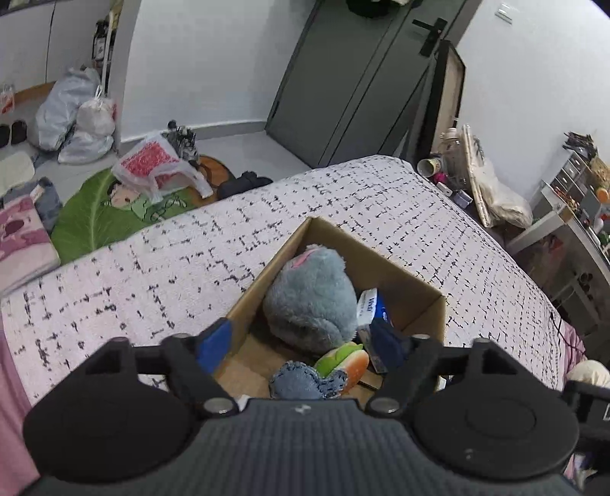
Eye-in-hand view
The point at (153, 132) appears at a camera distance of 96.3 centimetres.
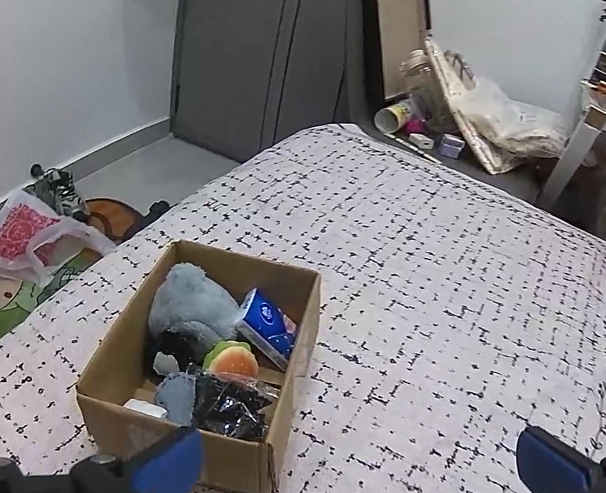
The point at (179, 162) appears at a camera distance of 172.2 centimetres.
